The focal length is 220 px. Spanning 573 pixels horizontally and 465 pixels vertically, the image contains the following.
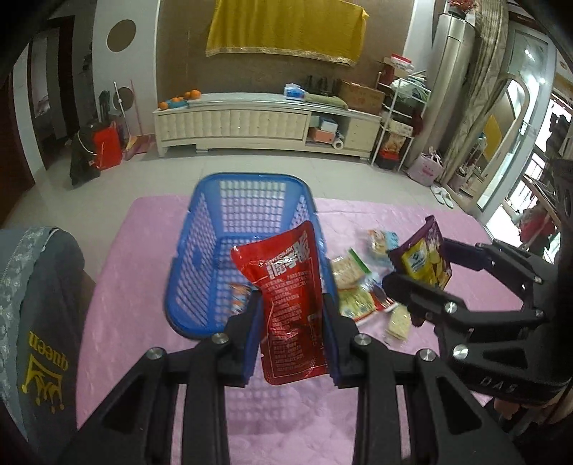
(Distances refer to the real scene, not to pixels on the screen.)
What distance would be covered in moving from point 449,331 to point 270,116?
154.8 cm

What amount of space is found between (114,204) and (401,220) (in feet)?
4.775

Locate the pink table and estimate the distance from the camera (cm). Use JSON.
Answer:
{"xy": [143, 272], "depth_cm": 32.9}

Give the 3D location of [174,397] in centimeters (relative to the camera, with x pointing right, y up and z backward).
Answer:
(-4.1, -5.5, -5.4)

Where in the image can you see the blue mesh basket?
[200,257]

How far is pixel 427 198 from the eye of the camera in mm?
1524

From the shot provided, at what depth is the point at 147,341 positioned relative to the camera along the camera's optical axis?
0.828 ft

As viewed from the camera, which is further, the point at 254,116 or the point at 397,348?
the point at 254,116

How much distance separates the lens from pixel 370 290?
37.0 cm

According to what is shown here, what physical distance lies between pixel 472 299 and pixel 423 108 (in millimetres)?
1611

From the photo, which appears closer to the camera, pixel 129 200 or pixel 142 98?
pixel 129 200

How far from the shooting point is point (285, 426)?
20.9 cm

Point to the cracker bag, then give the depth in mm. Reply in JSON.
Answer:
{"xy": [423, 260], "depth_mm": 119}

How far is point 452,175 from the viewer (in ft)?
5.531

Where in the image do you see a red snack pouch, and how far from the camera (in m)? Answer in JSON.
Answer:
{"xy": [290, 296], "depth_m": 0.114}

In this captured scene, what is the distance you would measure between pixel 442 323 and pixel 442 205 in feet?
6.207

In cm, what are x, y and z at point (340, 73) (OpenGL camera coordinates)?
(41.2, 136.5, -137.7)

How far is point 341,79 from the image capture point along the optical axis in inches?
55.67

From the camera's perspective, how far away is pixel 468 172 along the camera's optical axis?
6.100 ft

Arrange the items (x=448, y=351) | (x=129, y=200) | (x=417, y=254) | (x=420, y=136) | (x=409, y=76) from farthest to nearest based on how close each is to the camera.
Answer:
(x=420, y=136) → (x=409, y=76) → (x=129, y=200) → (x=417, y=254) → (x=448, y=351)

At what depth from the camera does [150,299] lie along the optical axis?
0.298m

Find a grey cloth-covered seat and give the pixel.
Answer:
(39, 303)

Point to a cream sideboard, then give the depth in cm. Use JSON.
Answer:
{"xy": [265, 125], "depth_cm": 137.7}
